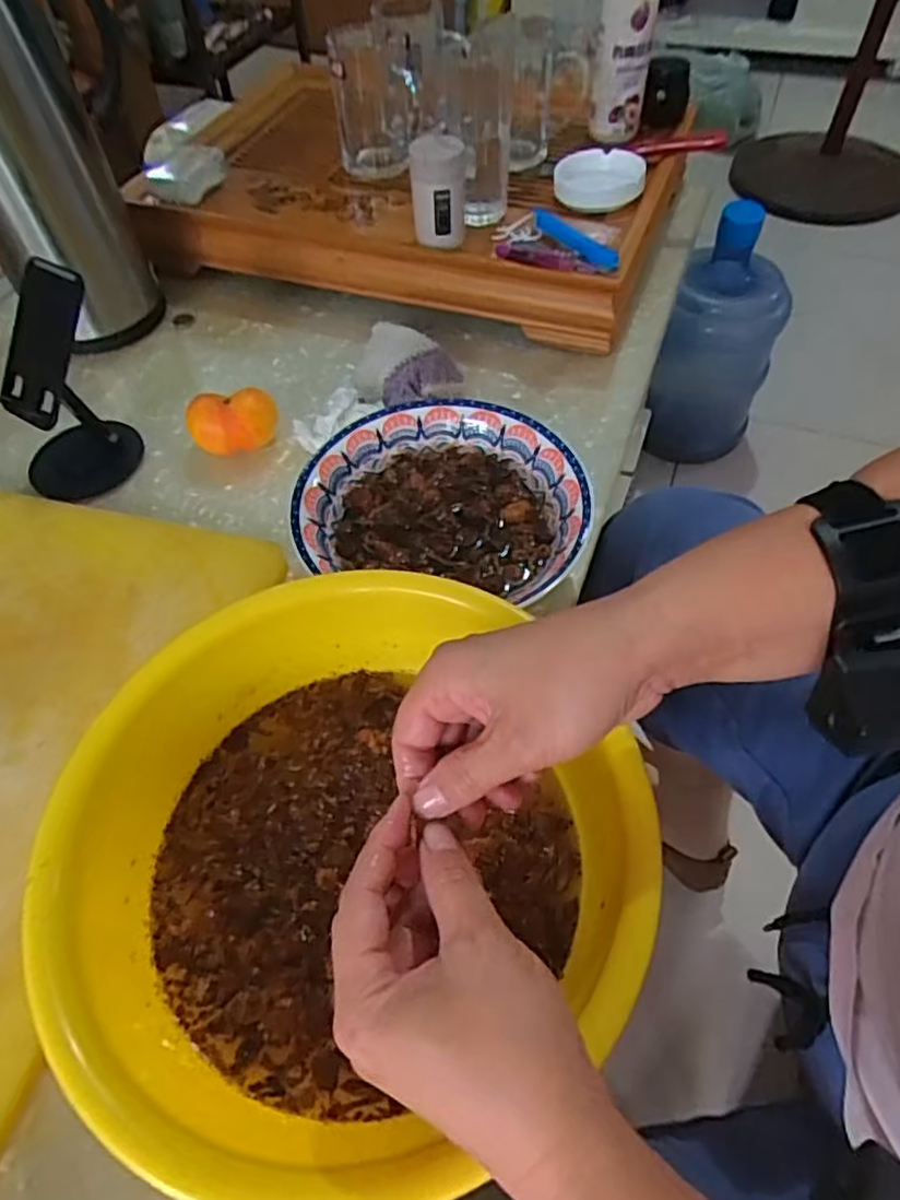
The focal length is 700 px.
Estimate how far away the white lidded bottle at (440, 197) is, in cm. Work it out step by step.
Opposite edges: (437, 131), (437, 248)
Real size ≈ 10.7 cm
Apparent size = 248 - 131 = 117 px
Distance = focal length · real size / apparent size = 700 · 10.7 / 117 = 64.0 cm
